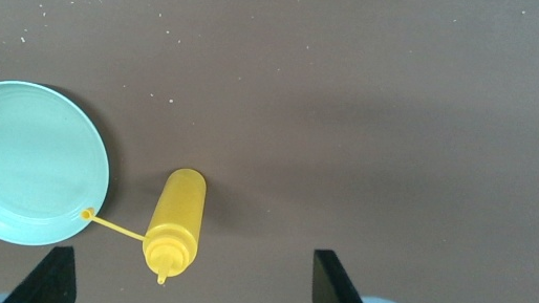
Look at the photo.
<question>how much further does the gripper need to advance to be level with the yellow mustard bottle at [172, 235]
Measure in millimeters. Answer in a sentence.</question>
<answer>Along where the gripper points, the separation between its tips and the yellow mustard bottle at [172, 235] is 176 mm.</answer>
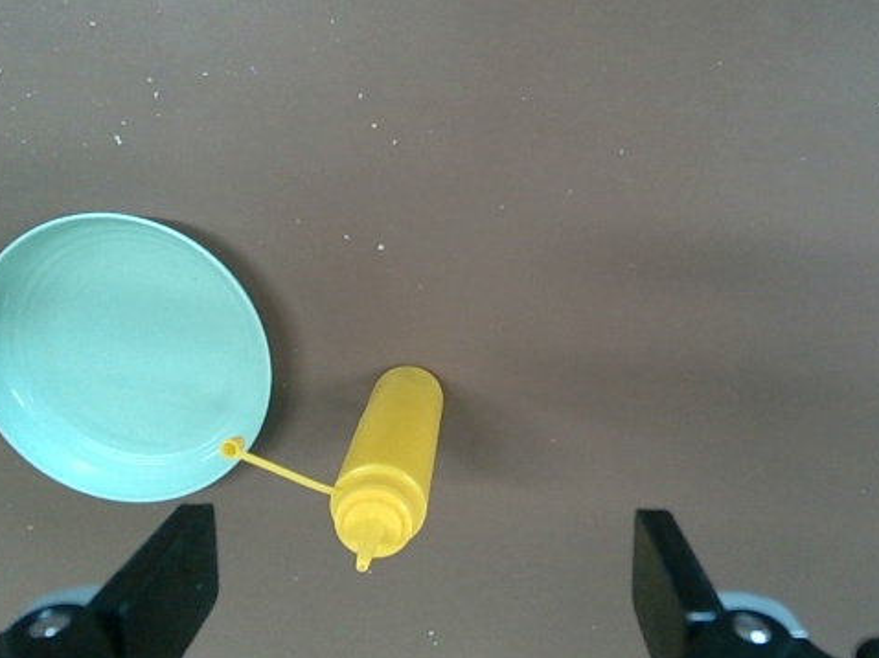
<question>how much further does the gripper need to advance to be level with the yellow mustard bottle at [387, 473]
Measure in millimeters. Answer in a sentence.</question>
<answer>Along where the gripper points, the separation between its tips and the yellow mustard bottle at [387, 473] is 179 mm.</answer>
